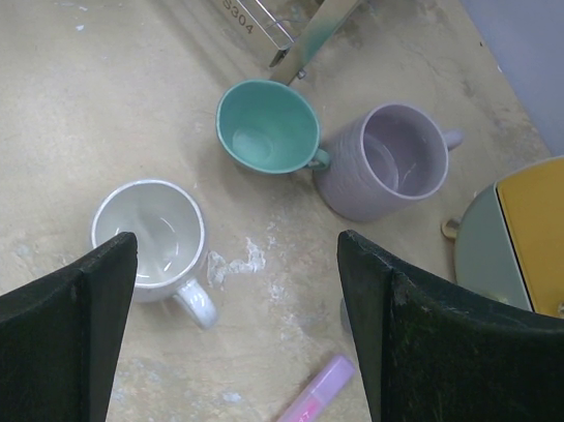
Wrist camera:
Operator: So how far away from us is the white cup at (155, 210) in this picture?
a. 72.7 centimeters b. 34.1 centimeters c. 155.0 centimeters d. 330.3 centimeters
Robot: b. 34.1 centimeters
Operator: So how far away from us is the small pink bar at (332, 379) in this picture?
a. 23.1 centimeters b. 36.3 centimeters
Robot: b. 36.3 centimeters
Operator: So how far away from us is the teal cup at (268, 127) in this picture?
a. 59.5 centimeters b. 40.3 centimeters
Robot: b. 40.3 centimeters
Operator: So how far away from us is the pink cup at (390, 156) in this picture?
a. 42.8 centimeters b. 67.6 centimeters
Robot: a. 42.8 centimeters
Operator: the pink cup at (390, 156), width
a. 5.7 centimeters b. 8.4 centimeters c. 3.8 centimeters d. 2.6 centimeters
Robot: b. 8.4 centimeters
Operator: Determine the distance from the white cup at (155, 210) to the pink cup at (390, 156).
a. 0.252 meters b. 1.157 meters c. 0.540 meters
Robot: a. 0.252 meters
